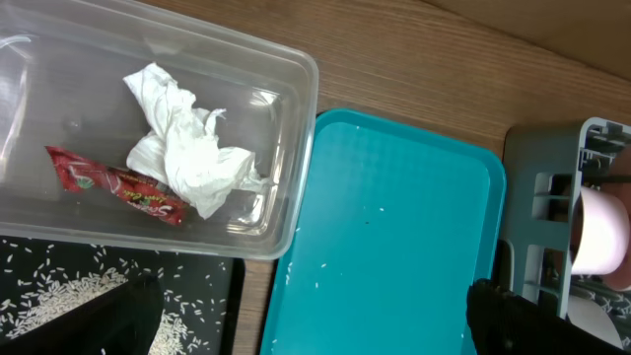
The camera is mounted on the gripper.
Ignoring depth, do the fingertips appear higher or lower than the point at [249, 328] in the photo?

Higher

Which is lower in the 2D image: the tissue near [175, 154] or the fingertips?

The fingertips

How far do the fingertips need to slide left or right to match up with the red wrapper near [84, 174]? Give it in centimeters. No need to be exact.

Left by 22 centimeters

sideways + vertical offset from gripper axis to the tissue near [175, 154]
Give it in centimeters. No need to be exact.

Left by 13 centimeters, down by 4 centimeters

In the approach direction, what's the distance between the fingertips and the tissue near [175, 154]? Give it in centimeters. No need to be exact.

About 21 centimeters

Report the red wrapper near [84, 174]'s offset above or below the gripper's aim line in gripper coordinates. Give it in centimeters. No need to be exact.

Down by 6 centimeters

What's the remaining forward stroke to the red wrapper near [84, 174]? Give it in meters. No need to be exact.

About 0.20 meters

